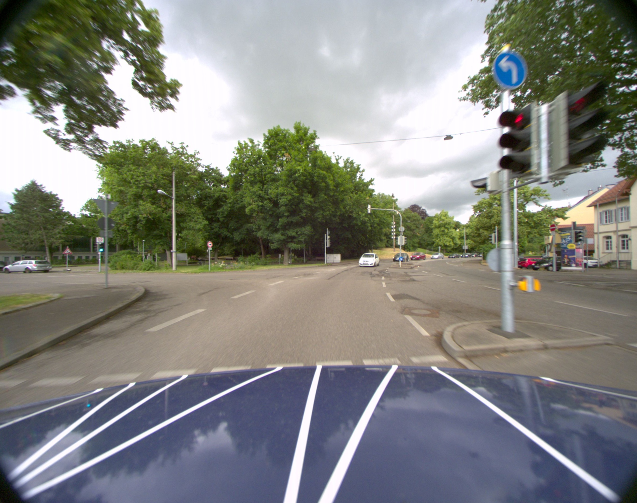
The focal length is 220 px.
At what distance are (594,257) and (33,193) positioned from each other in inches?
3207

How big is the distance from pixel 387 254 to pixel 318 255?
2084 centimetres

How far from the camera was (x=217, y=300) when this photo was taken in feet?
26.6

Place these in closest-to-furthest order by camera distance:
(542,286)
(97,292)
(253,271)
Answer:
(97,292), (542,286), (253,271)

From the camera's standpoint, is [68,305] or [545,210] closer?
[68,305]

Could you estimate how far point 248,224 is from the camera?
33994 millimetres

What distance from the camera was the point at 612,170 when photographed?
13553mm

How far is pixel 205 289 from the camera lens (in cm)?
1066

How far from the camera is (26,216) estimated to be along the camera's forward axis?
3289cm

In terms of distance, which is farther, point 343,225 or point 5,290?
point 343,225

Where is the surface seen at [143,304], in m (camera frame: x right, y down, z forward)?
(-6.04, 1.75, 7.67)

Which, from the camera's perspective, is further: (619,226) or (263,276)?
(619,226)

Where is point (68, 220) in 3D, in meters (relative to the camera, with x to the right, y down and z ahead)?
(-49.39, -6.50, 44.04)

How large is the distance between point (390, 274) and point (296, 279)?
8738 millimetres

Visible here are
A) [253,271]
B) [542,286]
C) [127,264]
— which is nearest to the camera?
[542,286]

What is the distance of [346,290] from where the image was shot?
1028 cm

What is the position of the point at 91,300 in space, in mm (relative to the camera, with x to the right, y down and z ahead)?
(-7916, 1612, 7749)

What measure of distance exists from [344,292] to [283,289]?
2.67m

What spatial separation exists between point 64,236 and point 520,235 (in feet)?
208

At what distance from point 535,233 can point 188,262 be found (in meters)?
52.3

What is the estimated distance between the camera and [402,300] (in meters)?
8.21

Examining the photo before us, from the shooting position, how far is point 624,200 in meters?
26.7

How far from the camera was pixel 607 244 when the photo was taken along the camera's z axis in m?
29.3
